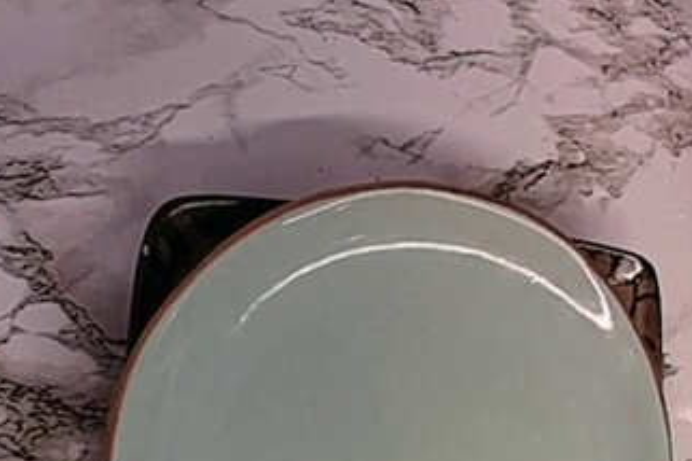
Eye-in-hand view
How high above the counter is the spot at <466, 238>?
1.4 inches
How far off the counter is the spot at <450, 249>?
1.4 inches
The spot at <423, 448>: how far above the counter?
0.8 inches
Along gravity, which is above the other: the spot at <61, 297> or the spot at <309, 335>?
the spot at <309, 335>
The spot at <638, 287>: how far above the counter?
1.1 inches
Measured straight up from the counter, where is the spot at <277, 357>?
1.1 inches
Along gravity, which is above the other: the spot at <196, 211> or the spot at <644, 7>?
the spot at <196, 211>
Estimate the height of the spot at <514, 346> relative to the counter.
1.1 inches
